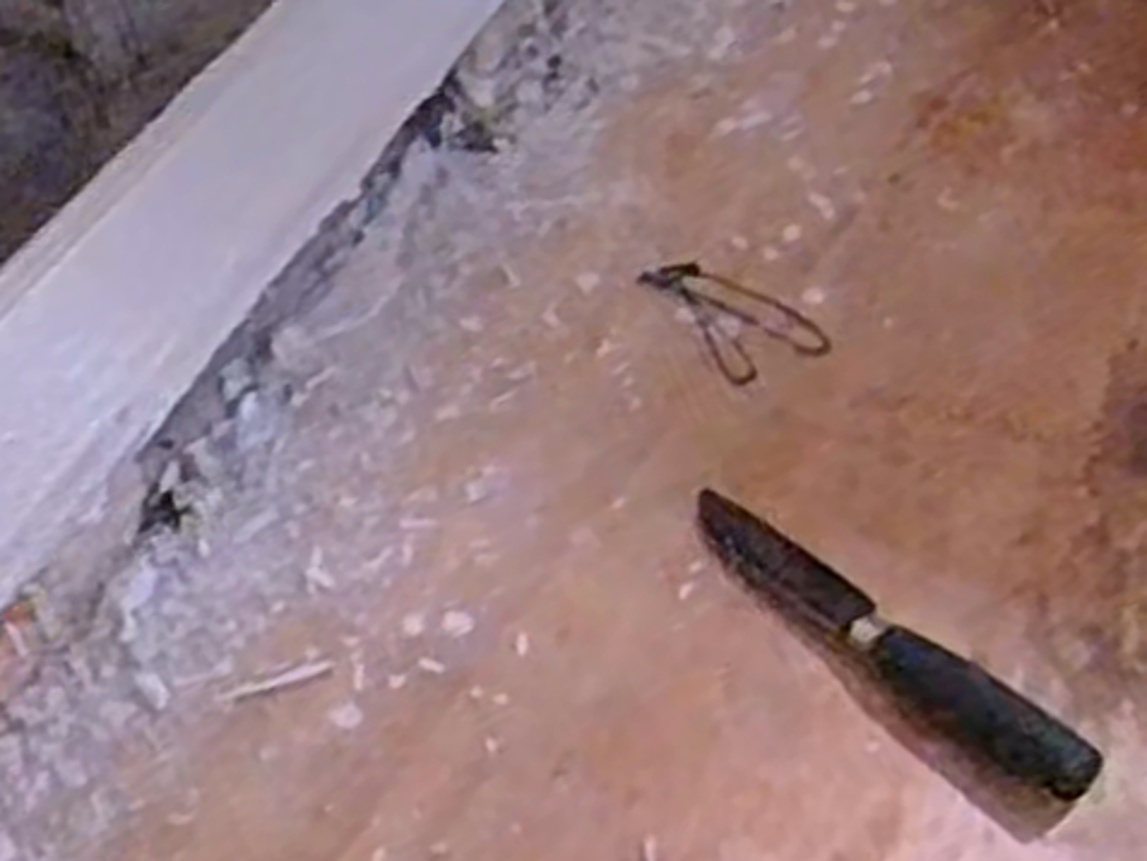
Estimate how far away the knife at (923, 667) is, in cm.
72.1
